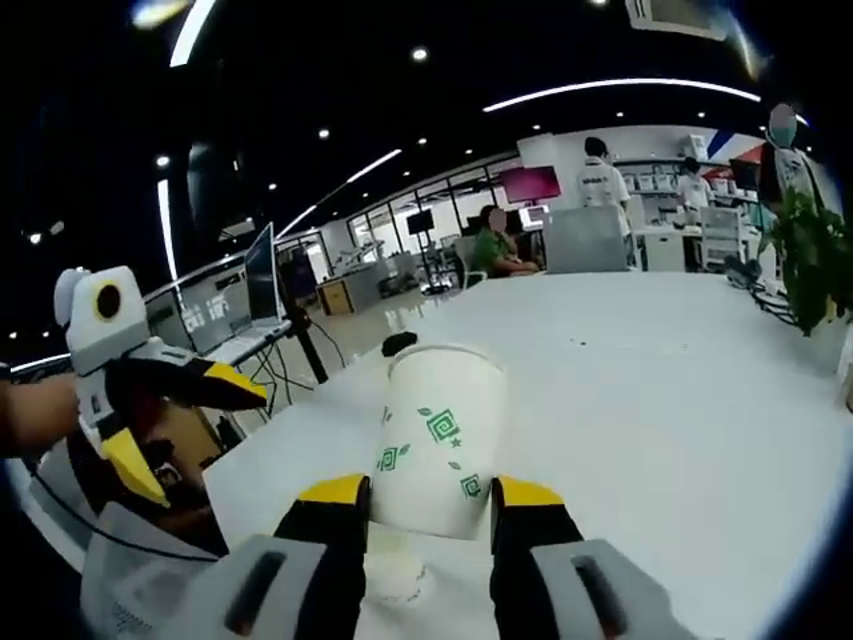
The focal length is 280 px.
Prompt: At what distance from the camera does the paper cup located at <445, 406> appear? Round it.
Response: 12 centimeters

Prompt: will need to grip the paper cup located at <445, 406>, how wide is it
Round it.
Response: 5 centimeters

